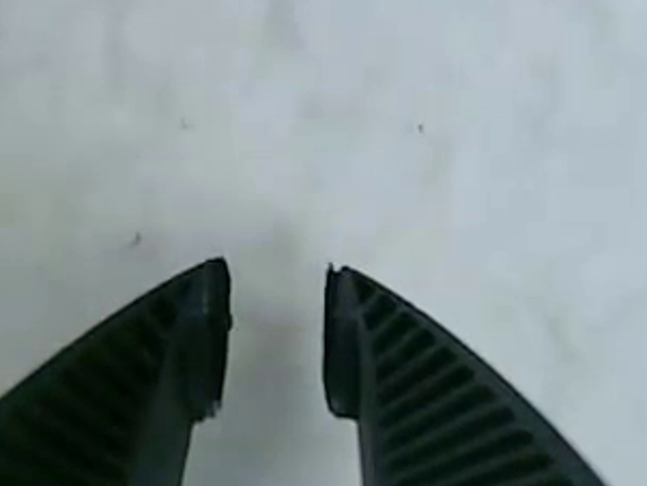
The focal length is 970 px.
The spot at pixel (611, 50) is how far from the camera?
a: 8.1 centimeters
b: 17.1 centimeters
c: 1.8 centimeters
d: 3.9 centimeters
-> b: 17.1 centimeters
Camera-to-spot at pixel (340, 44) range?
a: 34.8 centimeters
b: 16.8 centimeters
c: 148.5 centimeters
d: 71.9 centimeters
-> b: 16.8 centimeters
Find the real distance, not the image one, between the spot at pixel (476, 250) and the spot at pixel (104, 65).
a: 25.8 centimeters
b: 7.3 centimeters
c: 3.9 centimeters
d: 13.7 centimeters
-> b: 7.3 centimeters
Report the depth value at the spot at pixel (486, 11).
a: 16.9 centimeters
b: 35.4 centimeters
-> a: 16.9 centimeters
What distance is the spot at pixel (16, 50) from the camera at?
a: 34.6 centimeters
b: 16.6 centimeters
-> b: 16.6 centimeters
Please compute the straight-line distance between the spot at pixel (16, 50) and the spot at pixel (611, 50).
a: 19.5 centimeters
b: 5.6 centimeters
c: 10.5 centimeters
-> c: 10.5 centimeters
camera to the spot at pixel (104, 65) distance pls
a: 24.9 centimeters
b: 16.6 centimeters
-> b: 16.6 centimeters
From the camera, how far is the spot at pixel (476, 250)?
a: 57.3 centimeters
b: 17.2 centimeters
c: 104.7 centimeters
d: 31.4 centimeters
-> b: 17.2 centimeters
